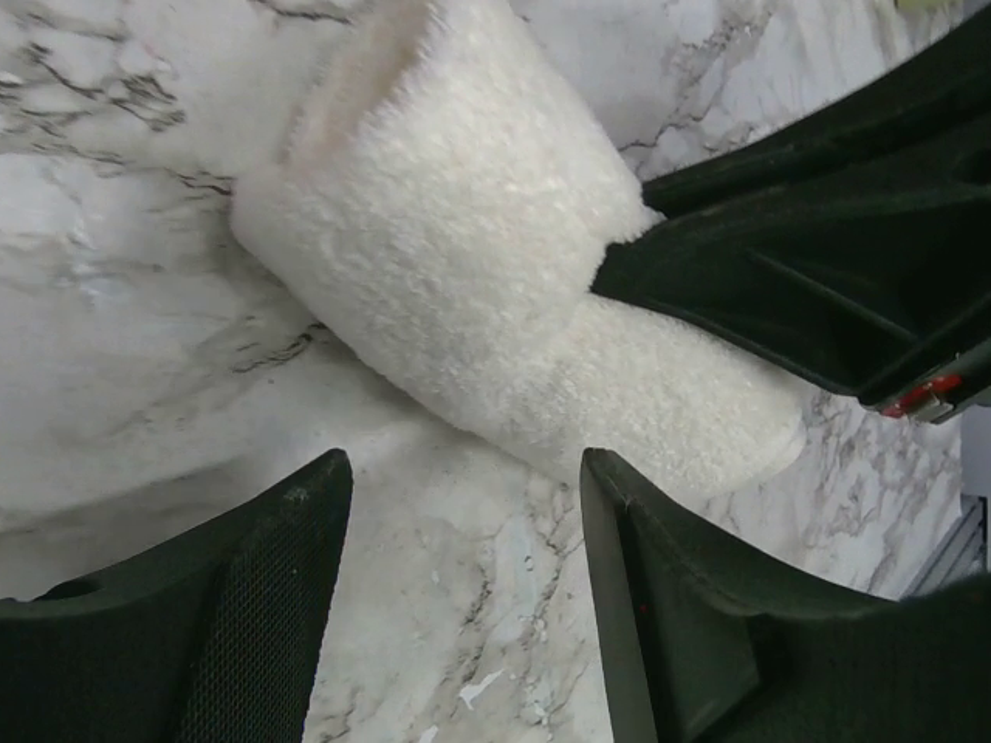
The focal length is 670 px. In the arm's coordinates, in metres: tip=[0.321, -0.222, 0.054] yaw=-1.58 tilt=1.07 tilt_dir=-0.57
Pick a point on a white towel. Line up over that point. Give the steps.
White towel: at (443, 200)
Spot straight below the gripper: (357, 444)
Error right in the picture ≈ -0.021 m, after correcting for the viewing angle (in raw pixels, the point is right of the landing spot)
Error up in the picture ≈ 0.052 m
Picture right, in the arm's axes = (cos(yaw), sin(yaw)) = (cos(-1.58), sin(-1.58)) = (-0.009, -1.000)
Picture up, in the arm's axes = (-sin(yaw), cos(yaw)) = (1.000, -0.009)
Move = error right * picture right + error up * picture up = -0.021 * (-0.009, -1.000) + 0.052 * (1.000, -0.009) = (0.052, 0.021) m
Target = tip + move = (0.321, -0.222) + (0.052, 0.021) = (0.373, -0.201) m
Distance to move = sqrt(0.052^2 + 0.021^2) = 0.056 m
Lined up to begin with (within 0.02 m)? 0.056 >= 0.02, so no
